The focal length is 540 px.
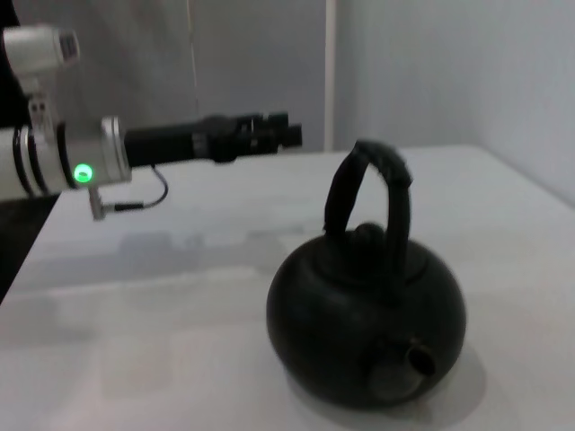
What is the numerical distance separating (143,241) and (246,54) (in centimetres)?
82.2

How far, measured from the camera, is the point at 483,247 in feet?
1.71

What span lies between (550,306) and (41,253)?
1.481 ft

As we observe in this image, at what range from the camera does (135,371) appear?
1.233ft

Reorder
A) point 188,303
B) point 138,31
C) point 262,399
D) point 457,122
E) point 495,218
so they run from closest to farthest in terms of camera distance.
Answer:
1. point 262,399
2. point 188,303
3. point 495,218
4. point 457,122
5. point 138,31

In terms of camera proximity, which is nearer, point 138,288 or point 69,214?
point 138,288

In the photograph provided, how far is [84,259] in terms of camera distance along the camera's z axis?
20.09 inches

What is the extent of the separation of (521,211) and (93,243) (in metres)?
0.44

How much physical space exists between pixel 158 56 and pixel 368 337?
108.1 cm

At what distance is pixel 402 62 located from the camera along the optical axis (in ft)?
3.16

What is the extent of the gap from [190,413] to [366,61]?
36.39 inches

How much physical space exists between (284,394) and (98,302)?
0.19 m

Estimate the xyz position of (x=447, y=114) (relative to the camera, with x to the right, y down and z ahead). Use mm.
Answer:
(235, -156, 833)

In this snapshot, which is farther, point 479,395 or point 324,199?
point 324,199

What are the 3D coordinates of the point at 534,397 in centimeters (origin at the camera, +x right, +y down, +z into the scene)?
(15.3, 11.5, 35.0)

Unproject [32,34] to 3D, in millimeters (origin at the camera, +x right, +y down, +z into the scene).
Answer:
(-173, -121, 364)

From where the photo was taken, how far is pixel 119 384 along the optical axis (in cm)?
36.4

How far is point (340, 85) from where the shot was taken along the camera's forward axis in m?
1.30

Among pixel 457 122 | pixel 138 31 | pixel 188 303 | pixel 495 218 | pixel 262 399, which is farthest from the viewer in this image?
pixel 138 31

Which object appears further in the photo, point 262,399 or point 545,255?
point 545,255

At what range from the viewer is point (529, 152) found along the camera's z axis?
65.8 cm

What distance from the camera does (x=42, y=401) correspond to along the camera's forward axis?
352 millimetres

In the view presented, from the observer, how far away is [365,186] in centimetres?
65.1
